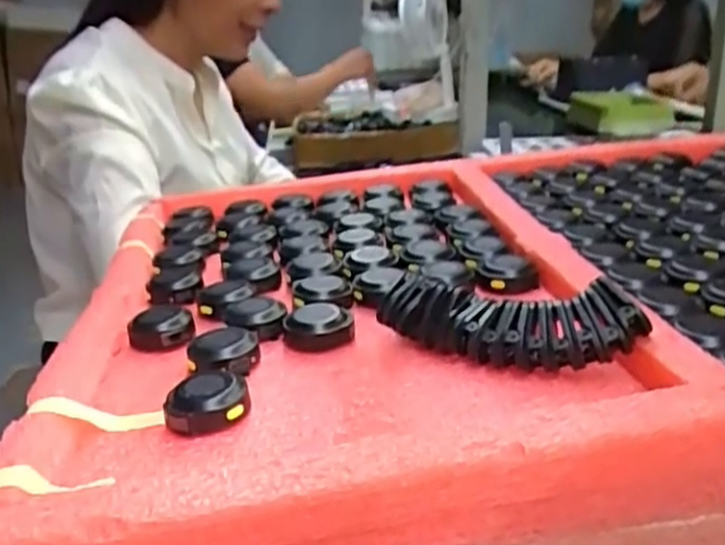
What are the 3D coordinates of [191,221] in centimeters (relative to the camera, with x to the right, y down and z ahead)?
(-10.9, -3.2, 47.0)

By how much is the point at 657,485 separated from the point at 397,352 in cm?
12.1

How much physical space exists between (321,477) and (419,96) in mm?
1120

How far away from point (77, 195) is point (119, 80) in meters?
0.143

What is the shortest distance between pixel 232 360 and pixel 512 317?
112 millimetres

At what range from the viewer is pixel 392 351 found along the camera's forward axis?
31.5 centimetres

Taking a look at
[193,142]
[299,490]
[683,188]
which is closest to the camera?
[299,490]

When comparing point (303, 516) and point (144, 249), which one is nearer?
point (303, 516)

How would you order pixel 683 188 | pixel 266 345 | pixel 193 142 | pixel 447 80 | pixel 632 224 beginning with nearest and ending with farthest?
pixel 266 345, pixel 632 224, pixel 683 188, pixel 193 142, pixel 447 80

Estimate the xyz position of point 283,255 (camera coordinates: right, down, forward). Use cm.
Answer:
(-4.4, -0.9, 41.0)

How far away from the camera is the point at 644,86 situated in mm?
1710

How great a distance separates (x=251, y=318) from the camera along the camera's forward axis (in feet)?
1.079

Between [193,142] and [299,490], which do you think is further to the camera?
[193,142]

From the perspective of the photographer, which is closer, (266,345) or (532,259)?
(266,345)

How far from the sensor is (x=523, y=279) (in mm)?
354

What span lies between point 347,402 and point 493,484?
0.077m

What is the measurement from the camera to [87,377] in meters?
0.304

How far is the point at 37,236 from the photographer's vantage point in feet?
3.266

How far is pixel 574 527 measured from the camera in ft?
0.733

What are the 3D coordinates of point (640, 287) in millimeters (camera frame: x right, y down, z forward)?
(124, 7, 328)

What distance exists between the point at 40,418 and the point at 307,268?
15.8 cm

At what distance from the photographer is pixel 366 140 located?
4.471 feet

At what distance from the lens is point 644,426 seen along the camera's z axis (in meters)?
0.216
